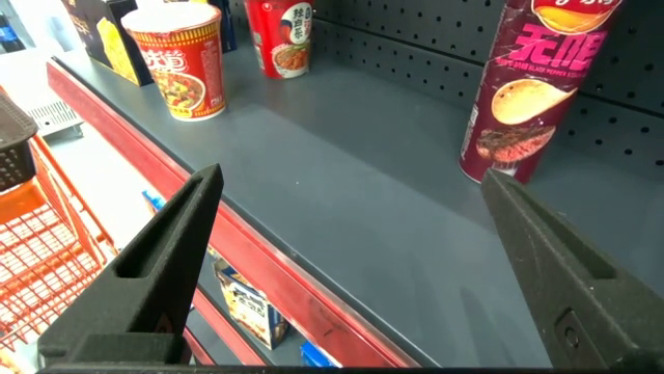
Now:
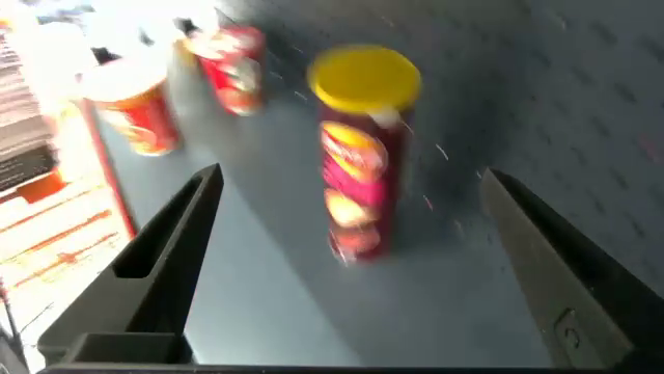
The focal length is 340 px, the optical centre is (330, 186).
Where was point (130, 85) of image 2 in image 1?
[179, 20]
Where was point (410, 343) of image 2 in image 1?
[623, 258]
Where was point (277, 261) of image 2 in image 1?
[415, 202]
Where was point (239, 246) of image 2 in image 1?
[359, 194]
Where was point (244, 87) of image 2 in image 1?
[296, 40]
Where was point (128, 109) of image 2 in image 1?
[182, 47]
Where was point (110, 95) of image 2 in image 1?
[158, 28]
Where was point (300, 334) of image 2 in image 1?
[493, 271]
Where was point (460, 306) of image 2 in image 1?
[644, 215]
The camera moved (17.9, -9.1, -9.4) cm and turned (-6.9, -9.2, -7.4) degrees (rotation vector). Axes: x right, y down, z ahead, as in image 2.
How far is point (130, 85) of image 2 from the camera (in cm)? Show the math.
Same point in image 1: (179, 20)
Lens distortion: small
Corrected for the turn = (179, 20) rotated by (6.9, 9.2, 7.4) degrees = (257, -39)
Shift in x = 257 - 130 = 127 px
Pixels from centre = 257 - 330 = -73 px
Depth = (focal length * move right - pixels from centre * move ahead) / shift = (340 * 17.9 - (-73) * (-9.4)) / 127 = (6086 - 686.2) / 127 = 5399.8 / 127 = 42.5 cm
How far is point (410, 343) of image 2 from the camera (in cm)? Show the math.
Same point in image 1: (623, 258)
Lens distortion: small
Corrected for the turn = (623, 258) rotated by (6.9, 9.2, 7.4) degrees = (712, 271)
Shift in x = 712 - 410 = 302 px
Pixels from centre = 712 - 330 = 382 px
Depth = (focal length * move right - pixels from centre * move ahead) / shift = (340 * 17.9 - 382 * (-9.4)) / 302 = (6086 - (-3590.8)) / 302 = 9676.8 / 302 = 32.0 cm
